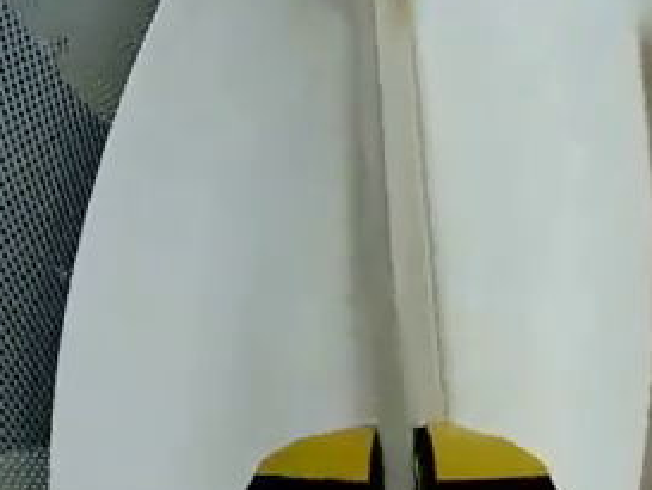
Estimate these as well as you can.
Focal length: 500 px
**Question:** depth of the point near column 397, row 170
In m, please. Just the number.
**Answer:** 0.155

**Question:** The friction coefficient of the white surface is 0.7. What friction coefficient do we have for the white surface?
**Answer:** The white surface's friction coefficient is 0.7.

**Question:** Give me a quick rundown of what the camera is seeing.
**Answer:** A large, smooth white surface with a curved left edge fills most of the view, with a pale strip running down its middle. A dark surface with a dotted pattern shows along the left side. Two yellow and black tips, probably the gripper's, poke in at the bottom.

**Question:** How far does point column 103, row 228 sit from point column 648, row 130? In m, please. Just the number.
**Answer:** 0.209

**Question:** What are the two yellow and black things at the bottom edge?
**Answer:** Probably the gripper's fingertips

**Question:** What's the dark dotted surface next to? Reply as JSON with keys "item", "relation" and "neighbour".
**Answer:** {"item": "dark dotted surface", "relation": "next to", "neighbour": "large white surface"}

**Question:** The point near column 397, row 170 and point column 357, row 182: distance? In m, please. Just the number.
**Answer:** 0.019

